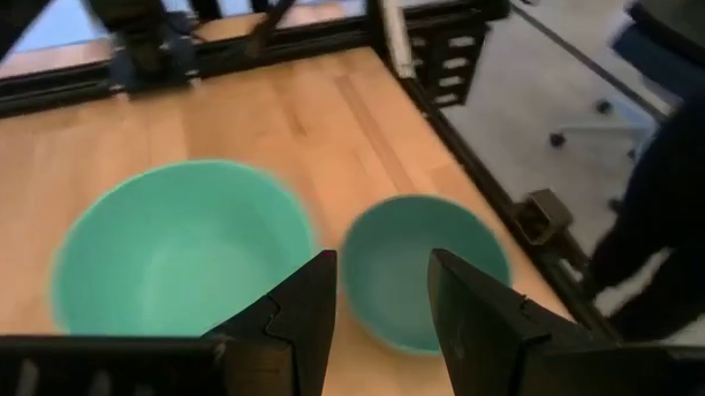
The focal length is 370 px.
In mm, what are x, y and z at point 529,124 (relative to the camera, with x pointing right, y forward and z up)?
(808, 1706, 335)

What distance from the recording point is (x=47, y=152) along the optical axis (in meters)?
0.489

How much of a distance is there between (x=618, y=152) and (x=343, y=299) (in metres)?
1.711

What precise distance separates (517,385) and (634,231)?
122.1cm

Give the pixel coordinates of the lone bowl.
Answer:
[422, 266]

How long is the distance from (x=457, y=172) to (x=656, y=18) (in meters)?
1.230

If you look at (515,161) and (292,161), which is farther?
(515,161)

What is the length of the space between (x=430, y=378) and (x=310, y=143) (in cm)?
31.9

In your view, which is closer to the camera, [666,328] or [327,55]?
[327,55]

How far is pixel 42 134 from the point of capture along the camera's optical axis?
20.09 inches

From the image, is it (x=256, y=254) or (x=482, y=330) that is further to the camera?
(x=256, y=254)

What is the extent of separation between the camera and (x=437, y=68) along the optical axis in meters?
0.725

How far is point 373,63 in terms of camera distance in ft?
2.045

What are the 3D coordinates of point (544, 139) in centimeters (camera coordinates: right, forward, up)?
(84.5, 164.3, 25.7)

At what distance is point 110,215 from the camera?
26.4 cm

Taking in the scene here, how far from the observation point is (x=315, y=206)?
442 millimetres

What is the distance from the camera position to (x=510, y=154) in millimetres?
1586

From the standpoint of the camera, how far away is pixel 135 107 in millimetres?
548
